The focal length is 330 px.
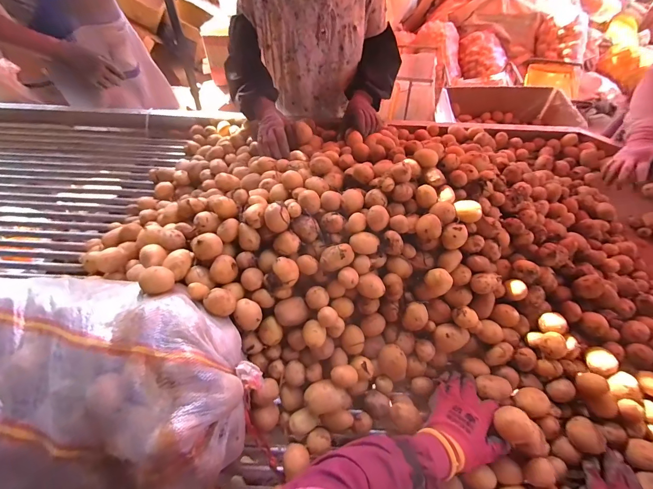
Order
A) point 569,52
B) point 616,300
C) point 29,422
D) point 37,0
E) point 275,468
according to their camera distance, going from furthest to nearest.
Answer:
point 569,52 → point 37,0 → point 616,300 → point 275,468 → point 29,422

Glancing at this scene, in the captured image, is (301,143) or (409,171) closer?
(409,171)

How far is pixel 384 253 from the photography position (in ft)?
1.995

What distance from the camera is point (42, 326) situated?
0.489m

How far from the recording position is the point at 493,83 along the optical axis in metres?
1.392

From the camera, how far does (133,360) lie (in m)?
0.440

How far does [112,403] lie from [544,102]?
1.434m

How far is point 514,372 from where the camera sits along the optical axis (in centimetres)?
59.0

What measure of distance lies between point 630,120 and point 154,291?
3.958ft

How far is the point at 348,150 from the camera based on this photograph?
2.536 feet

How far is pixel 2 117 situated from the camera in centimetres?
106.7

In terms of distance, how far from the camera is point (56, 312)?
50.5cm

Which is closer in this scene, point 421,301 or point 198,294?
point 198,294

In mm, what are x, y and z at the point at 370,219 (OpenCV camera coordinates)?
(79, -44, 593)

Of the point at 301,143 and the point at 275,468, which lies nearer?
the point at 275,468

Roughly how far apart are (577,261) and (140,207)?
1032 mm

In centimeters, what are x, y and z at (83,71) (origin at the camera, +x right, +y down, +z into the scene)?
(-78.3, -55.7, 105.5)

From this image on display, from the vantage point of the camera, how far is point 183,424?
40.6 cm

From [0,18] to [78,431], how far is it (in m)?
1.160

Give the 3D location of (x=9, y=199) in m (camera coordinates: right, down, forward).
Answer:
(-0.861, -0.122, 0.890)

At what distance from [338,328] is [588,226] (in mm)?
645

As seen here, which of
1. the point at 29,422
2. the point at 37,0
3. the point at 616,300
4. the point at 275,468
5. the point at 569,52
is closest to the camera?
the point at 29,422

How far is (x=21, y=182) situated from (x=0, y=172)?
2.51 inches
